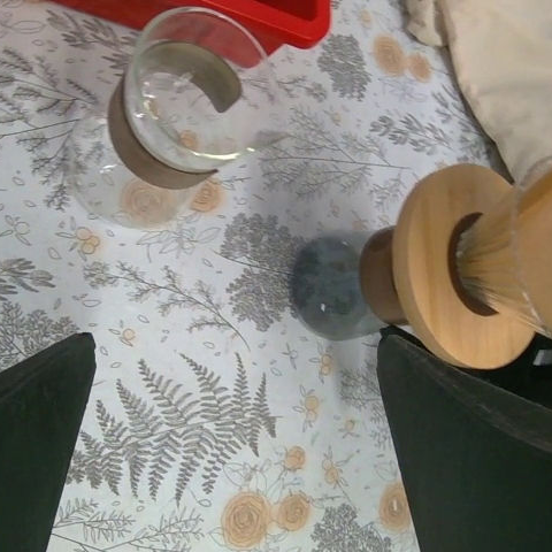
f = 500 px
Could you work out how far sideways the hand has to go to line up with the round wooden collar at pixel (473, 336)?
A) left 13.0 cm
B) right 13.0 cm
B
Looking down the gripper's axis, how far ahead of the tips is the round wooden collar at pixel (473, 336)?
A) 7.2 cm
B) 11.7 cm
A
